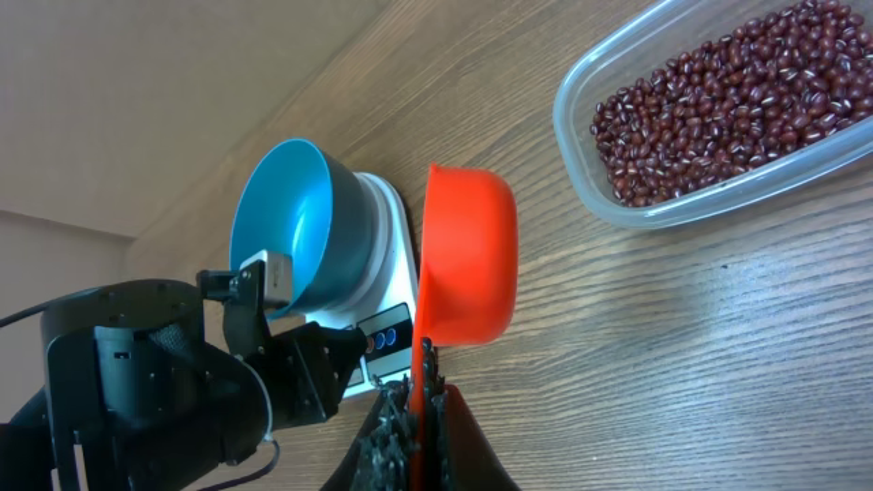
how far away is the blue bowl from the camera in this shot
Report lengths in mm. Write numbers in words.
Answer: Four hundred sixty-nine millimetres.
